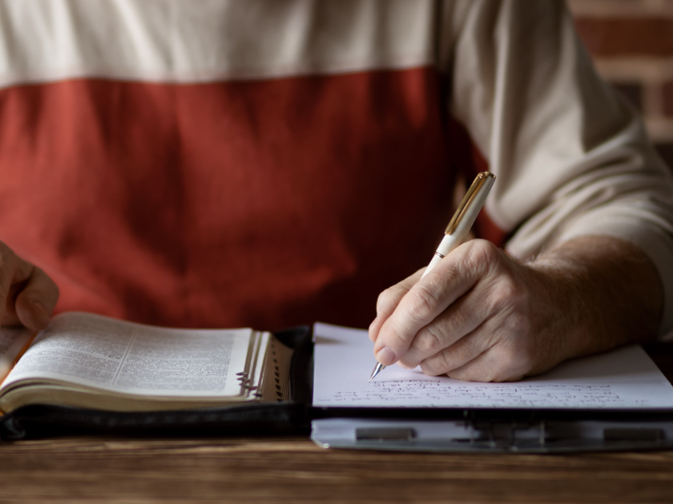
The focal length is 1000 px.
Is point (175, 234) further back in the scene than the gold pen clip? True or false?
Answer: true
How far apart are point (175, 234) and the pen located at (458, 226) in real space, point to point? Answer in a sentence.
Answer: The straight-line distance between point (175, 234) and the pen located at (458, 226) is 12.5 inches.
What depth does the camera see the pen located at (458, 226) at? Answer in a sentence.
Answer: The scene depth at the pen located at (458, 226) is 21.5 inches.
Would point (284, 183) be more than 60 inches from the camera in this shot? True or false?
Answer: false
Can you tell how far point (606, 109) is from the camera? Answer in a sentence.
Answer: In this image, the depth of point (606, 109) is roughly 30.7 inches.
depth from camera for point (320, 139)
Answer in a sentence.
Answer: The z-distance from the camera to point (320, 139) is 31.6 inches.
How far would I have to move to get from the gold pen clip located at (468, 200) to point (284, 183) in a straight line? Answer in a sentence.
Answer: Going straight from the gold pen clip located at (468, 200) to point (284, 183) covers 10.6 inches.
